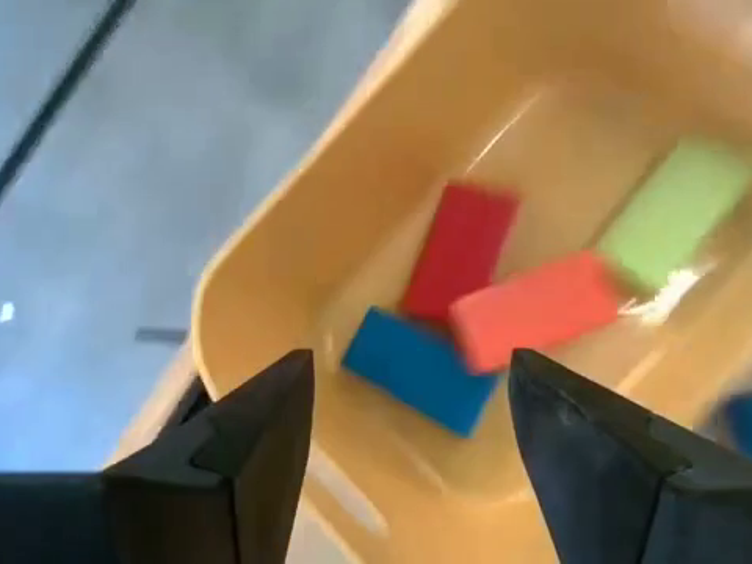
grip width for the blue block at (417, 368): 3cm
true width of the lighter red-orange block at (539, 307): 3cm
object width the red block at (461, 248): 3cm
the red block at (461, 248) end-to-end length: 6cm
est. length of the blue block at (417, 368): 6cm
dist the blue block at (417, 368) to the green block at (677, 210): 11cm
